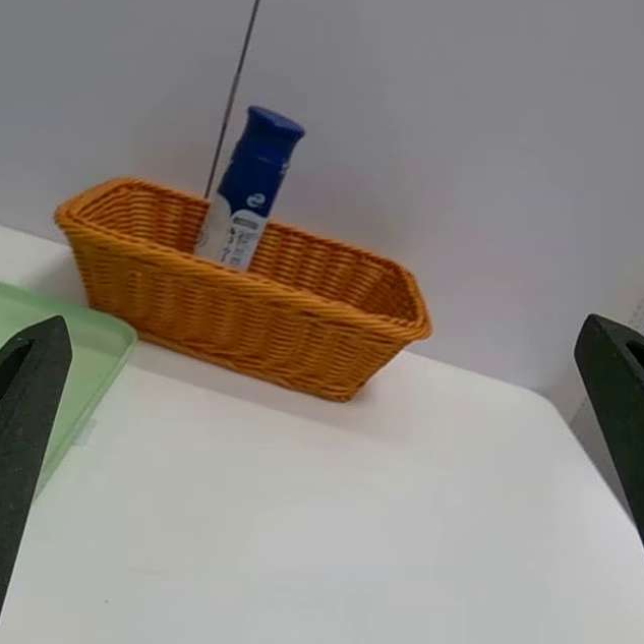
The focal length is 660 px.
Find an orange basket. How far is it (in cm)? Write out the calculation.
Location: (258, 309)
Edges: (64, 234), (408, 345)
Size in pixels = √((408 − 64)² + (345 − 234)²) = 361 px
Real size ≈ 25.9 cm
Distance from the camera = focal length × real size ÷ size in pixels = 660 × 25.9 ÷ 361 = 47.4 cm
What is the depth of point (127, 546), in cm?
32.0
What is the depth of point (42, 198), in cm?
66.0
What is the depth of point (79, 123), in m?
0.626
